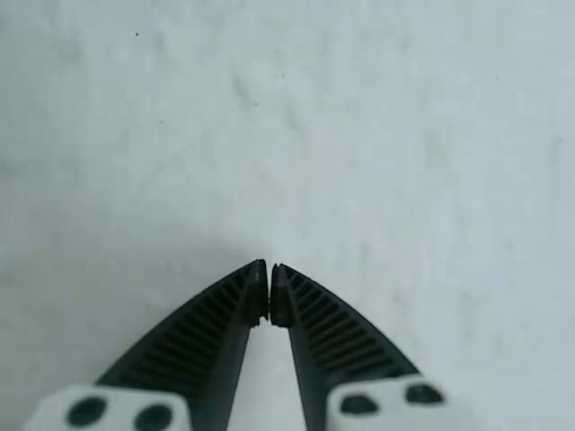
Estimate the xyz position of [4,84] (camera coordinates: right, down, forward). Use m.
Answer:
(-0.089, -0.040, 0.123)

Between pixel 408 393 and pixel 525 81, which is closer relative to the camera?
pixel 408 393

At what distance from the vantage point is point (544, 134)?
13.8 centimetres

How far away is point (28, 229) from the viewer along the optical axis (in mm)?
122

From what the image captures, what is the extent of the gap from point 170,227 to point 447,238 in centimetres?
8.9

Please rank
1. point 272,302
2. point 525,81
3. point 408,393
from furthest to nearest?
point 525,81 → point 272,302 → point 408,393

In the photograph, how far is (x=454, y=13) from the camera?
13.7cm

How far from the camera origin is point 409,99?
13.4 cm

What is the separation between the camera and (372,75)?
0.438 feet

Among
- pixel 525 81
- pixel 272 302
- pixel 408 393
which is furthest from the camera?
pixel 525 81

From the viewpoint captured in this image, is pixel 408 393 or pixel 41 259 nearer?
pixel 408 393

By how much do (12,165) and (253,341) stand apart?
9.0 cm

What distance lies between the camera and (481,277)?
0.134 m

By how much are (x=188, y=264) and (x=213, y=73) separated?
6.1cm

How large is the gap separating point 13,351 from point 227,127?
93 millimetres

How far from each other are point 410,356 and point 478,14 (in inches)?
4.57

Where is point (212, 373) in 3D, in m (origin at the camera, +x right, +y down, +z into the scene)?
(-0.017, 0.032, 0.083)

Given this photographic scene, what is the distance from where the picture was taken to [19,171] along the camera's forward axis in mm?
122

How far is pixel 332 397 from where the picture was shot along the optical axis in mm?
75

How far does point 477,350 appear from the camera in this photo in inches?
5.22

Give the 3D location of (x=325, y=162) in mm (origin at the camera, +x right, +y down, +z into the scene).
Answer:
(9, -17, 131)

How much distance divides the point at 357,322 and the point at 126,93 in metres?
0.097
